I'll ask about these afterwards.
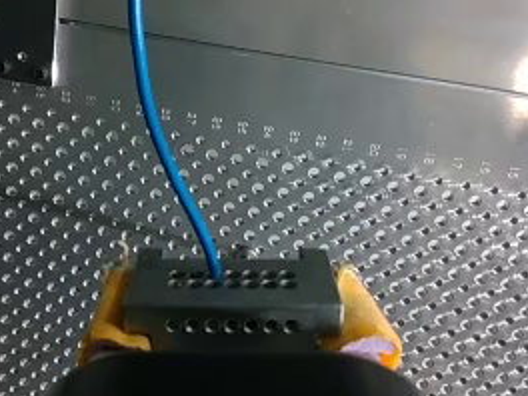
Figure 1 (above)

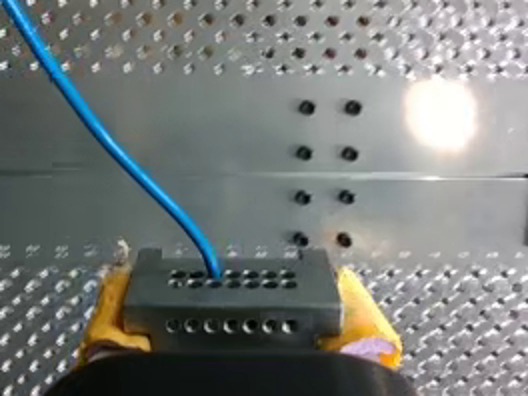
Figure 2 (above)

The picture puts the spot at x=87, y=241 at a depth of 410 mm.
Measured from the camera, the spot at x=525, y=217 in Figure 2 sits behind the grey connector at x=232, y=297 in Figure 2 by 317 mm.
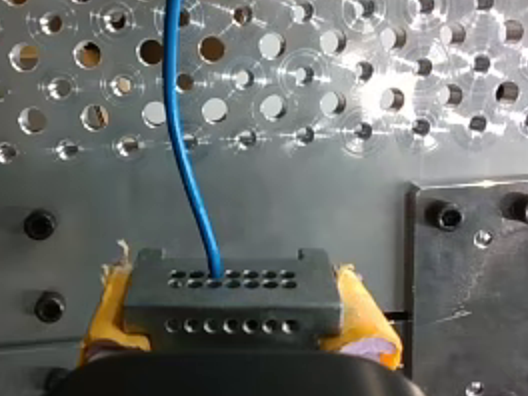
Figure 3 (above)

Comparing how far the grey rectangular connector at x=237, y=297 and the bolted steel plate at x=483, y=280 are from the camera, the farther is the bolted steel plate.
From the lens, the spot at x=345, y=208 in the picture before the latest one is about 419 mm away.
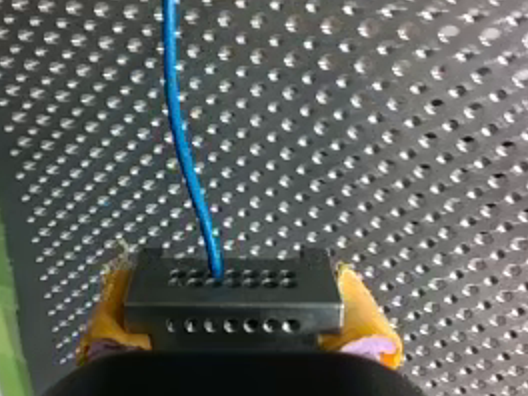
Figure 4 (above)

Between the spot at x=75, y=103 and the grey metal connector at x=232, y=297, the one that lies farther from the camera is the spot at x=75, y=103.
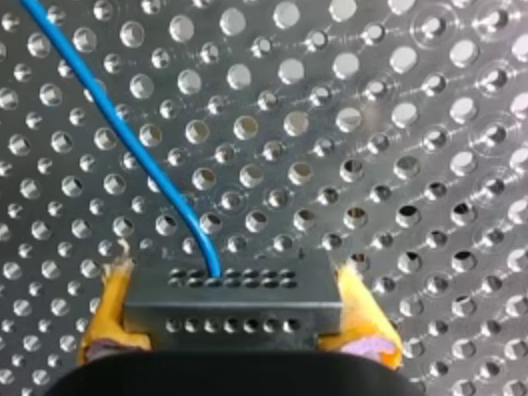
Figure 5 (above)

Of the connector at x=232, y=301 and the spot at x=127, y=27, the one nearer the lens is the connector at x=232, y=301.
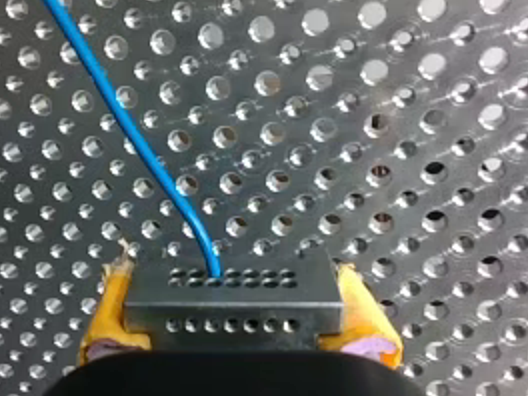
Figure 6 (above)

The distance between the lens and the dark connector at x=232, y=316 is 111 mm.
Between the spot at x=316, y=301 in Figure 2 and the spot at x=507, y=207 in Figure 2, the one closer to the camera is the spot at x=316, y=301 in Figure 2.
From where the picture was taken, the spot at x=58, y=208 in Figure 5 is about 267 mm away.
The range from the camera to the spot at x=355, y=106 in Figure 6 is 232 mm.
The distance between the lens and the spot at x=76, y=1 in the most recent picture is 236 mm.
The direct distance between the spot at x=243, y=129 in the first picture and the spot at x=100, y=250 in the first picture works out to 158 mm.
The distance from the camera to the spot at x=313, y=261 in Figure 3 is 127 mm.
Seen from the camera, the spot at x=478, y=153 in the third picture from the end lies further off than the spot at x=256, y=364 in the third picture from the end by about 262 mm.
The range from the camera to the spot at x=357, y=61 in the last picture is 226 mm.
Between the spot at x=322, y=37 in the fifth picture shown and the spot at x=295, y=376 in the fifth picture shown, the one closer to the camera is the spot at x=295, y=376 in the fifth picture shown.
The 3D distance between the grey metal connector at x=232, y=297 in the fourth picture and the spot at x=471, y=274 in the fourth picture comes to 306 mm.
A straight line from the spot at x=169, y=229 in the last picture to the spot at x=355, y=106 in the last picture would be 97 mm long.
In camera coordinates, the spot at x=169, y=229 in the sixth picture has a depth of 266 mm.
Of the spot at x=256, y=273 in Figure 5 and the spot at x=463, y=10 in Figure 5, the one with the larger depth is the spot at x=463, y=10 in Figure 5.
